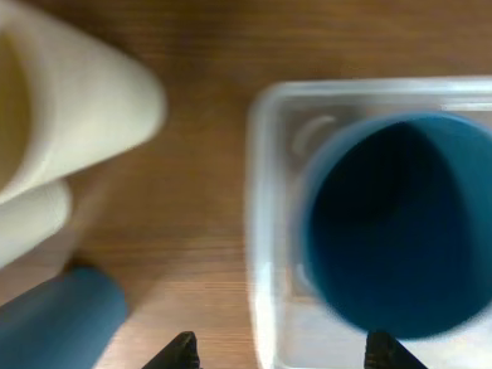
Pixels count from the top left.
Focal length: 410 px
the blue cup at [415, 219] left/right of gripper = right
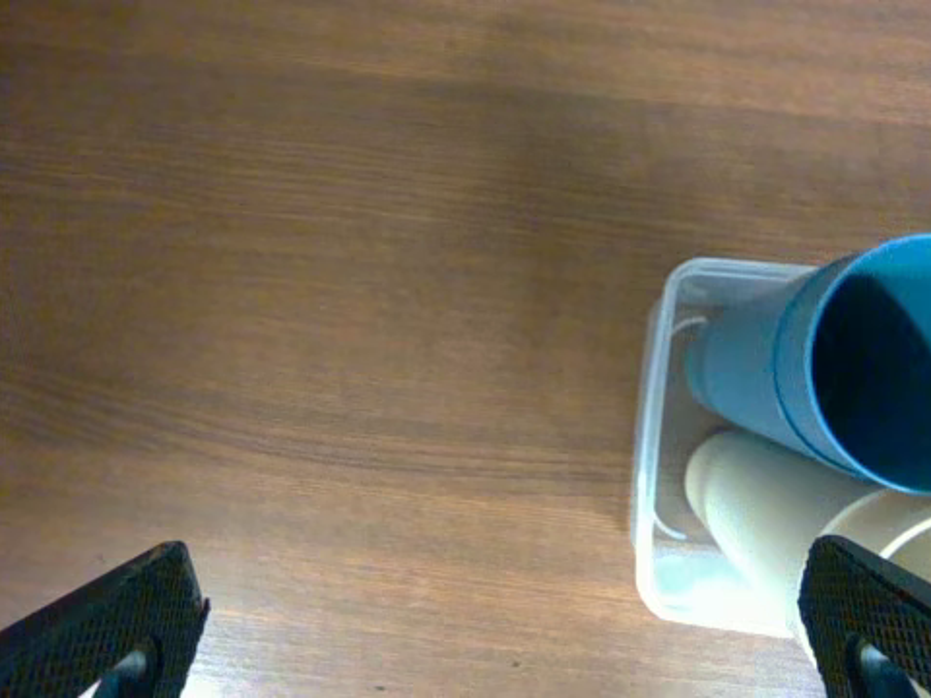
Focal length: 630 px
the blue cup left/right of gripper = right
